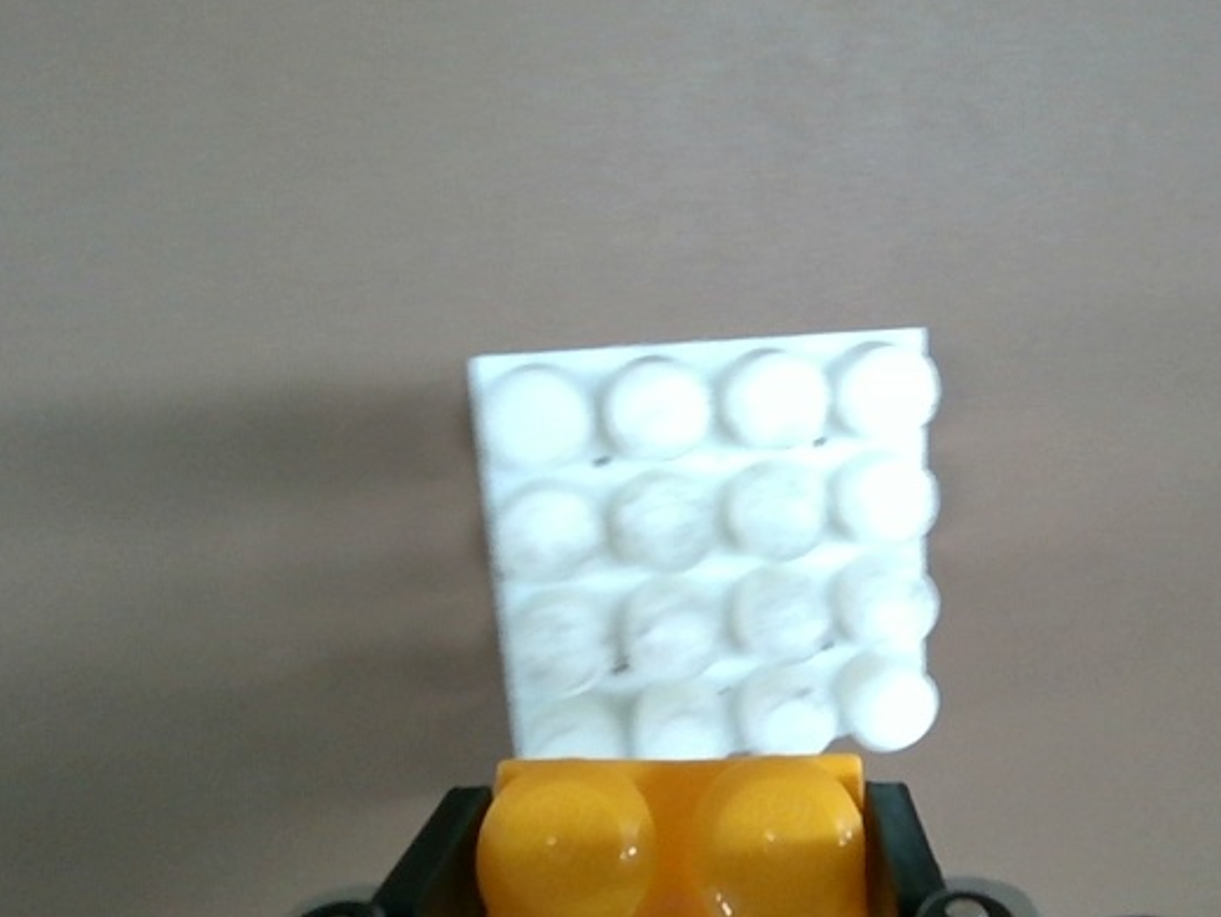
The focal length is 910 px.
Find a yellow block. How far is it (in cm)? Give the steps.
Location: (614, 857)
Edge pixels: (478, 861), (863, 855)
Apparent size = √((863 - 478)² + (861 - 855)²) = 385 px
Actual size ≈ 5.9 cm
Distance = focal length · actual size / apparent size = 910 · 5.9 / 385 = 13.9 cm
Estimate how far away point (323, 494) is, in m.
0.244
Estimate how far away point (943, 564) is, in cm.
28.3
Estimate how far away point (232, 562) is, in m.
0.244
